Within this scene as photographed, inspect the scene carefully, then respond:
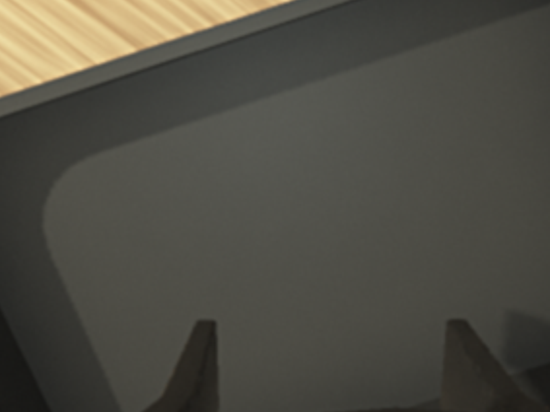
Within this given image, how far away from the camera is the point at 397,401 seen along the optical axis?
0.843ft

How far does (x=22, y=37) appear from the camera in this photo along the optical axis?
22.0cm

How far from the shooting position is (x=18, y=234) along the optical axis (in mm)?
235

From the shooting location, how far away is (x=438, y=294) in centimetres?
24.5

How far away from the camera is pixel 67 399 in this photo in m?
0.25

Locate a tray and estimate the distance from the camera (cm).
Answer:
(315, 206), 23.5 cm
